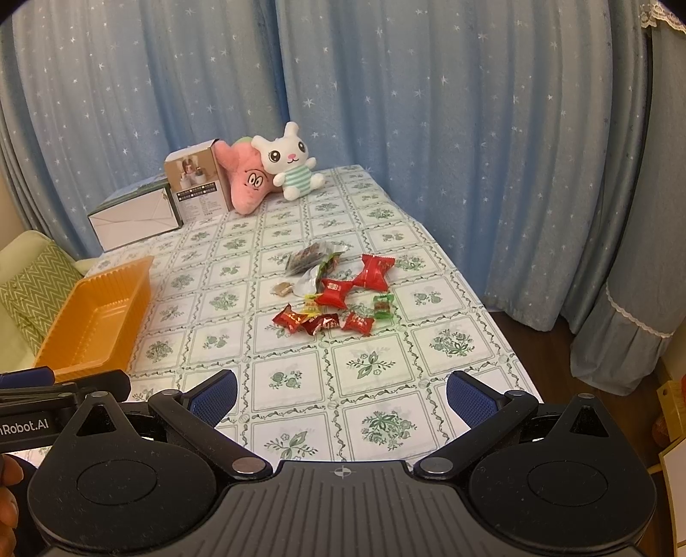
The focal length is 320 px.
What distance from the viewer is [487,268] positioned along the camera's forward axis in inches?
48.52

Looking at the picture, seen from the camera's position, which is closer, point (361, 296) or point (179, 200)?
point (361, 296)

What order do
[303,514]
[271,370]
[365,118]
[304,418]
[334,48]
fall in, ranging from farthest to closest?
[365,118], [334,48], [271,370], [304,418], [303,514]

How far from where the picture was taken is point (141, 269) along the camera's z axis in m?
0.531

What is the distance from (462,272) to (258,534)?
126.1cm

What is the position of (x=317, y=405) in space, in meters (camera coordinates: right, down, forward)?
(-0.026, 0.119, 0.339)

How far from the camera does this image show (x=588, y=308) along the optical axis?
1.078 m

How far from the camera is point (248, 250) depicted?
605 millimetres

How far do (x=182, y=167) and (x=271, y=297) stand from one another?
471 mm

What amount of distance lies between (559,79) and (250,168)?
0.999m

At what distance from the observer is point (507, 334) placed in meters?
1.312

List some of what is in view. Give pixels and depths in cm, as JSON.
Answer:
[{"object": "blue curtain", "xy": [429, 107], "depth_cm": 82.9}]

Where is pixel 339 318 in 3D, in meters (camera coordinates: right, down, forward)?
(-0.002, 0.029, 0.437)

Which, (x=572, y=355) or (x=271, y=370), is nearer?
(x=271, y=370)

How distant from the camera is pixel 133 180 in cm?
100.2

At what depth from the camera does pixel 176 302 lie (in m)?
0.518

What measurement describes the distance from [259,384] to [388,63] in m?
0.910

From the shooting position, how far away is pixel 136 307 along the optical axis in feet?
1.488
